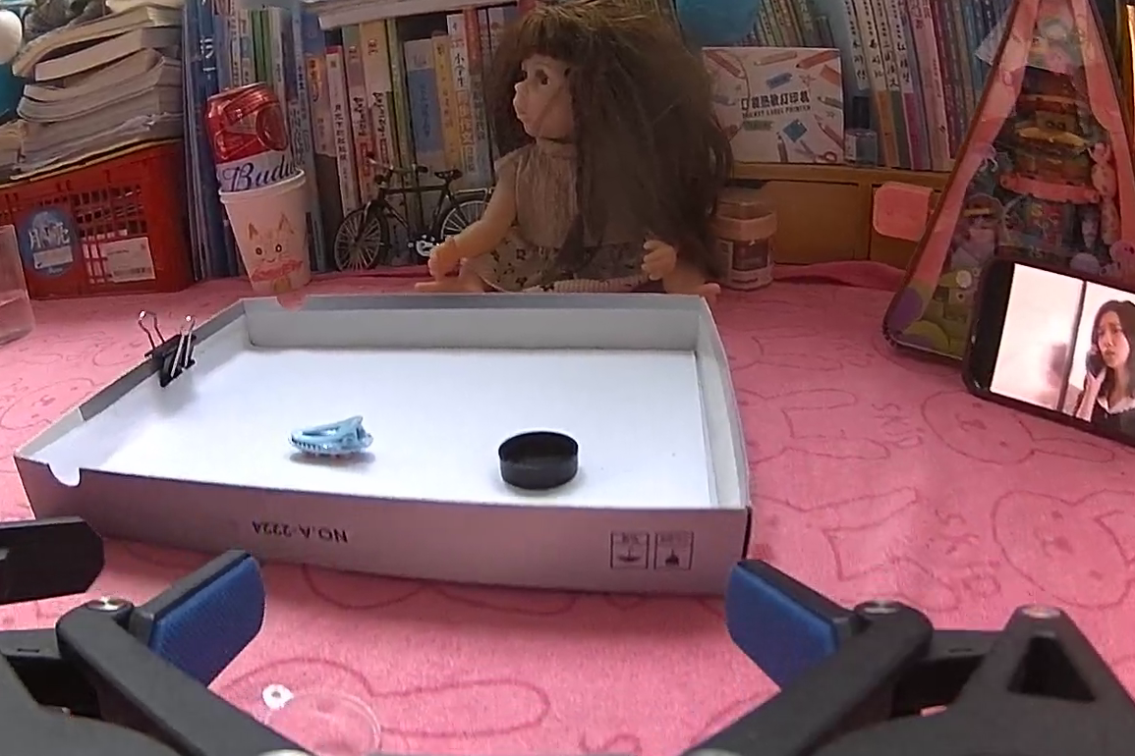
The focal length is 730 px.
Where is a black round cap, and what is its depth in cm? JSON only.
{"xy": [535, 460], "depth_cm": 30.1}
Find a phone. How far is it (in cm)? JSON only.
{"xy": [1107, 358], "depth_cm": 28.5}
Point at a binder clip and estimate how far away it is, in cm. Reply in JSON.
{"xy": [174, 354], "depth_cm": 38.6}
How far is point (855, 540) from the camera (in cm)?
24.7
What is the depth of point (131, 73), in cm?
58.7
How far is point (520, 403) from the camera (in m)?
0.373
